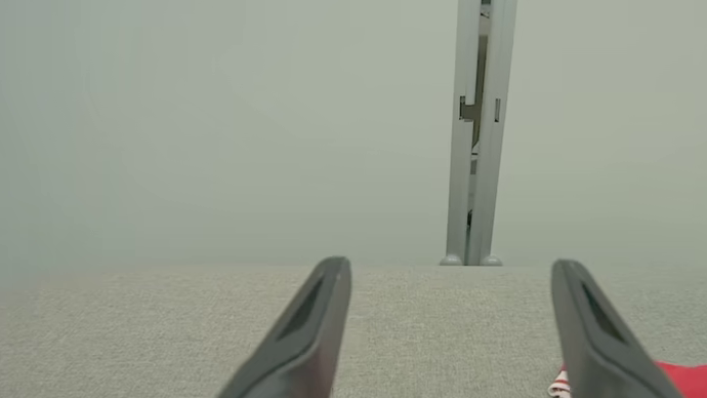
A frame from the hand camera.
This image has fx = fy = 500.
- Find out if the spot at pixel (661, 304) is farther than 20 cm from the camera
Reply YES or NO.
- YES
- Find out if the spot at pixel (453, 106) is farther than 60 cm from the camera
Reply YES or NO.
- YES
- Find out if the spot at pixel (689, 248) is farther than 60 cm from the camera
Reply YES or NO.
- YES
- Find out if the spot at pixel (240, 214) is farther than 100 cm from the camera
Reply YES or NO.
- NO
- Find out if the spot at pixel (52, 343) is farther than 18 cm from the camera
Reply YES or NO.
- YES
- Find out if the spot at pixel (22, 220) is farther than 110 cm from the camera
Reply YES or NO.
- NO
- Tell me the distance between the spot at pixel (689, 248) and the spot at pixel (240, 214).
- The segment joining the spot at pixel (689, 248) and the spot at pixel (240, 214) has a length of 78.4 cm.
